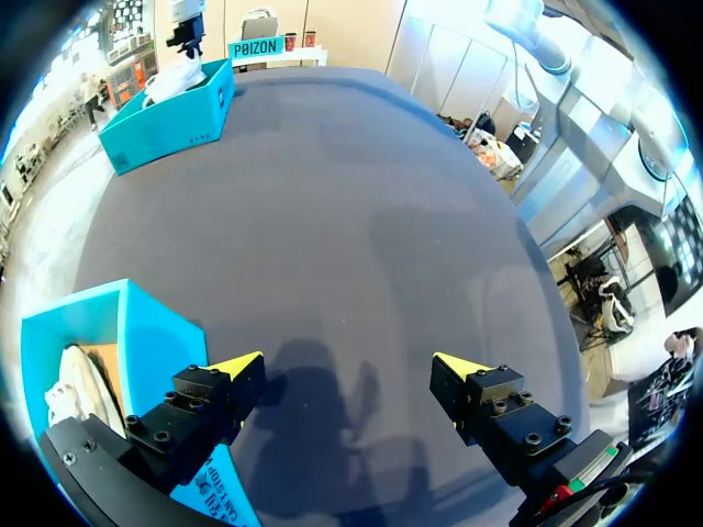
Input: Estimate how far from the lens the spot at (x=281, y=156) is.
a: 18.9 cm b: 38.6 cm
Output: b: 38.6 cm
Input: Which is more close to camera, the spot at (x=514, y=148) or the spot at (x=152, y=265)?
a: the spot at (x=514, y=148) b: the spot at (x=152, y=265)
Output: b: the spot at (x=152, y=265)
Input: Check if the spot at (x=458, y=222) is closer to camera than the spot at (x=499, y=155).
a: No b: Yes
Output: b: Yes
Input: Tell me if the spot at (x=268, y=415) is nearer to the camera than 36 cm.
a: No b: Yes
Output: b: Yes
Input: What distance is the spot at (x=343, y=276) from the camera at?
a: 29.3 cm b: 19.0 cm
Output: a: 29.3 cm
Input: distance from the spot at (x=514, y=148) to the spot at (x=281, y=156)?
a: 555.1 cm b: 58.5 cm c: 262.2 cm d: 123.8 cm
Output: c: 262.2 cm
Input: Based on this photo, what's the distance between the spot at (x=152, y=265) and the spot at (x=343, y=276)?
a: 6.9 cm b: 3.4 cm c: 28.7 cm d: 14.1 cm
Output: c: 28.7 cm
